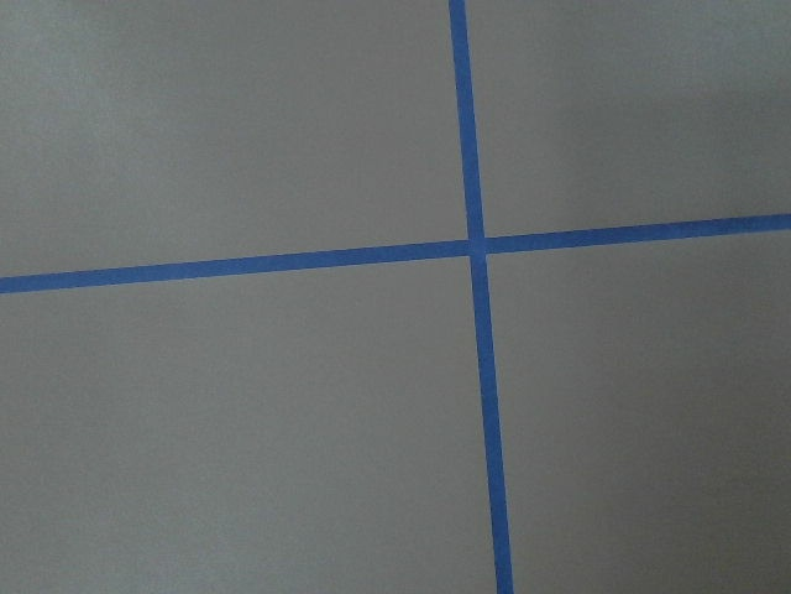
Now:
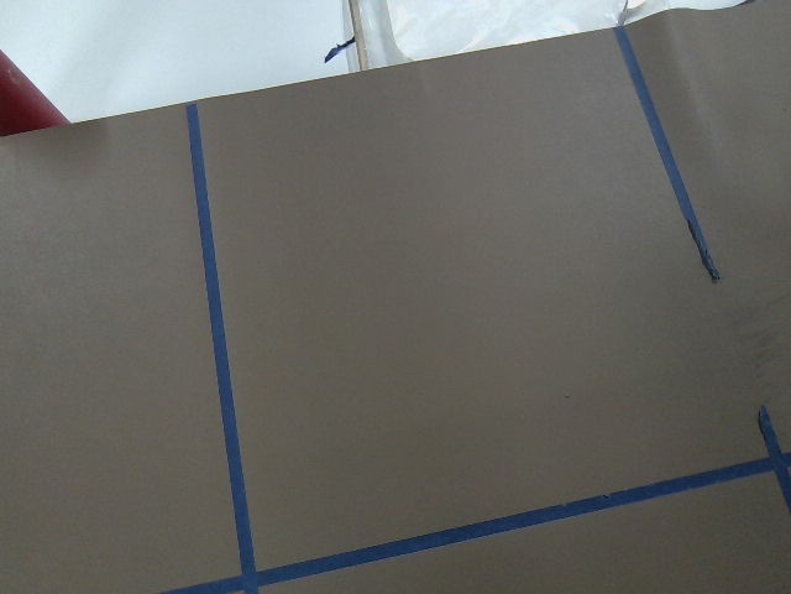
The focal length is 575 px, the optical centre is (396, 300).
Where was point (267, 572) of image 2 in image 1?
[497, 240]
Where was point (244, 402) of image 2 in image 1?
[475, 48]
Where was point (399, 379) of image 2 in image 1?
[673, 40]
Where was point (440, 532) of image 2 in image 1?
[702, 224]
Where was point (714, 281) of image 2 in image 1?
out of view
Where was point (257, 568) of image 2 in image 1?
[486, 234]
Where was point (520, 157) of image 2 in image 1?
out of view
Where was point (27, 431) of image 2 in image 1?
[212, 55]
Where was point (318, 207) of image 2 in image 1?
out of view
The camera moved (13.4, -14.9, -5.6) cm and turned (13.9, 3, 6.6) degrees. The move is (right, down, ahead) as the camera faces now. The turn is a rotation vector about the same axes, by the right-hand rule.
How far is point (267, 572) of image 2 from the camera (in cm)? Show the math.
Match in image 1: (497, 240)
Lens distortion: small
Without the rotation = (497, 240) rotated by (-13.9, -3, -6.6) degrees = (467, 370)
Shift in y = 370 - 572 = -202 px
Pixels from centre = 370 - 300 = 70 px
Depth = (focal length * move down - pixels from centre * move ahead) / shift = (575 * (-14.9) - 70 * (-5.6)) / (-202) = (-8567.5 - (-392)) / (-202) = -8175.5 / (-202) = 40.5 cm
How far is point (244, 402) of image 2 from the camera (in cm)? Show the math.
Match in image 1: (475, 48)
Lens distortion: small
Without the rotation = (475, 48) rotated by (-13.9, -3, -6.6) degrees = (420, 197)
Shift in y = 197 - 402 = -205 px
Pixels from centre = 197 - 300 = -103 px
Depth = (focal length * move down - pixels from centre * move ahead) / shift = (575 * (-14.9) - (-103) * (-5.6)) / (-205) = (-8567.5 - 576.8) / (-205) = -9144.3 / (-205) = 44.6 cm
